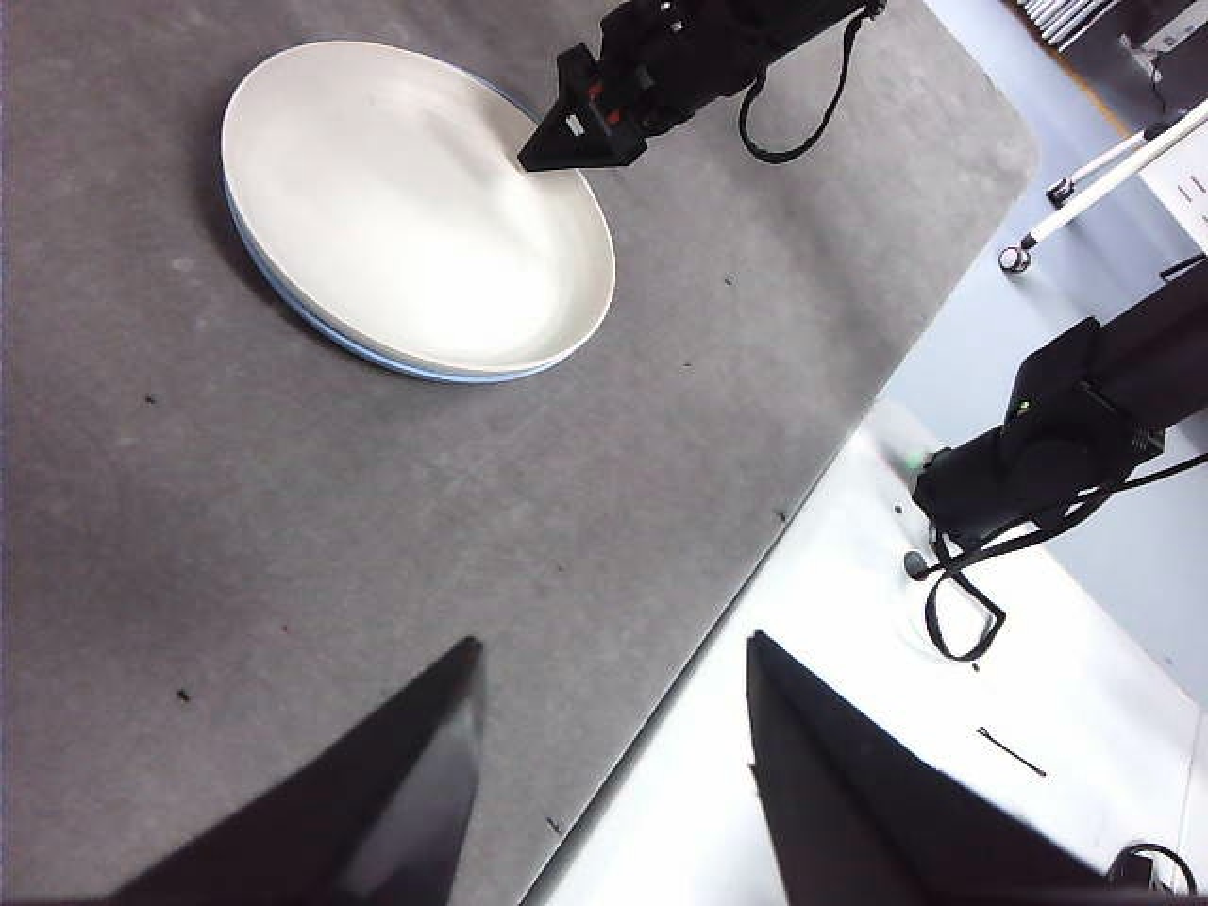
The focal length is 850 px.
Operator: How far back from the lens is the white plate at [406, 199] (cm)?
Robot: It's 46.0cm away.
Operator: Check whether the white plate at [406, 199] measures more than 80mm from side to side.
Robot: yes
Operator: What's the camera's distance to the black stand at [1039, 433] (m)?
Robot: Somewhere near 0.461m.
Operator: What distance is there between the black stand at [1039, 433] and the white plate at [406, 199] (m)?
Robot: I get 0.361m.
